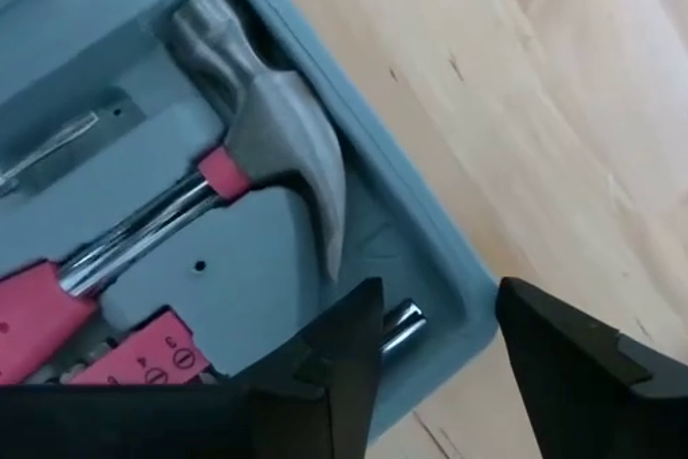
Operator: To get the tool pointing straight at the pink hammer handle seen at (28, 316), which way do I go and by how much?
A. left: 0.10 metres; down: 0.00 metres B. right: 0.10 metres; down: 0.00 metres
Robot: A.
